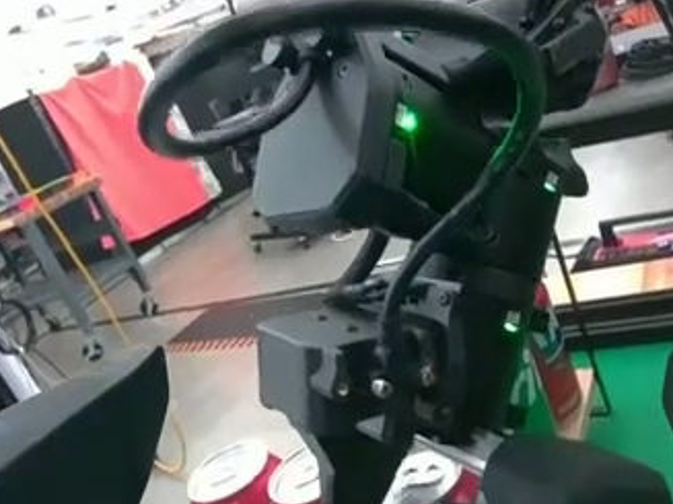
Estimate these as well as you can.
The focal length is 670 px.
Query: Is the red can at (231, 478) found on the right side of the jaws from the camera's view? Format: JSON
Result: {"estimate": false}
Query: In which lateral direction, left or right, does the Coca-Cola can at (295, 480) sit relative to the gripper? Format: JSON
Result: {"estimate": "left"}
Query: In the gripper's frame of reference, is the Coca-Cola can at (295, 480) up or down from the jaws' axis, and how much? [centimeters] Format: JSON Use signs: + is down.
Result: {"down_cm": 19}
